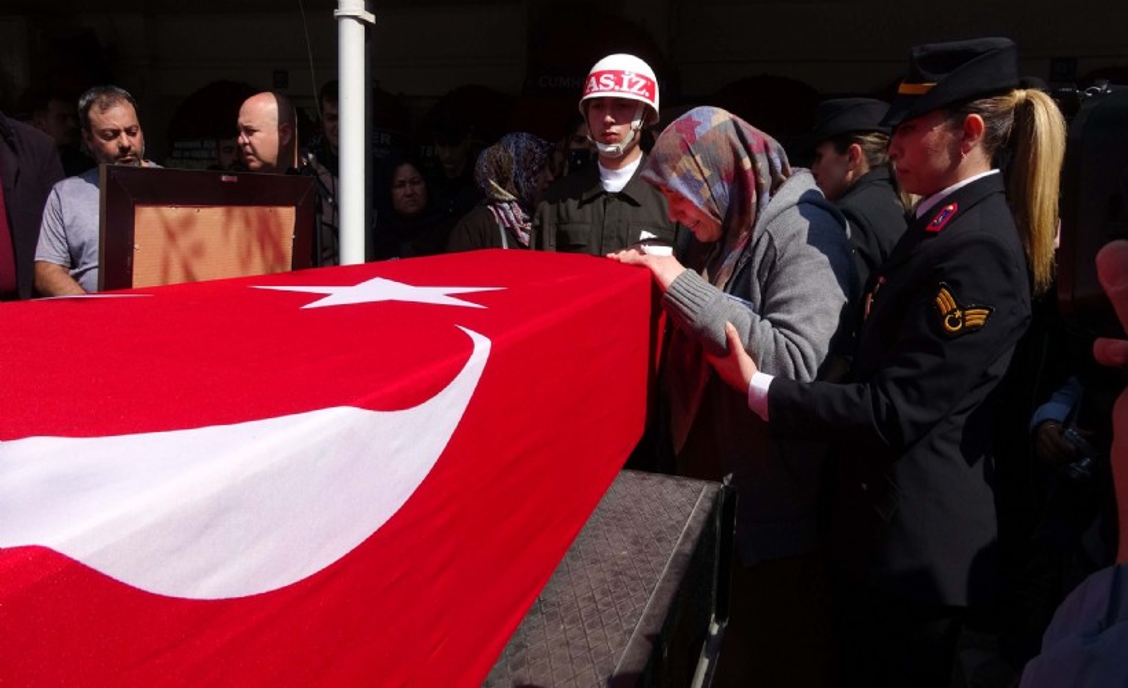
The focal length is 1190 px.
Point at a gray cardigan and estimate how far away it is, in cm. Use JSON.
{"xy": [779, 343], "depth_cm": 227.0}
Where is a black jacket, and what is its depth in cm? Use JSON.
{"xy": [925, 405], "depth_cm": 213.5}
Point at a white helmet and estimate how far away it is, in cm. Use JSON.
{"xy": [626, 87], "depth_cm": 330.2}
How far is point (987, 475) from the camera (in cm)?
226.7
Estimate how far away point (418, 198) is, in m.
4.469
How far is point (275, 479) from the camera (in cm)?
129.1
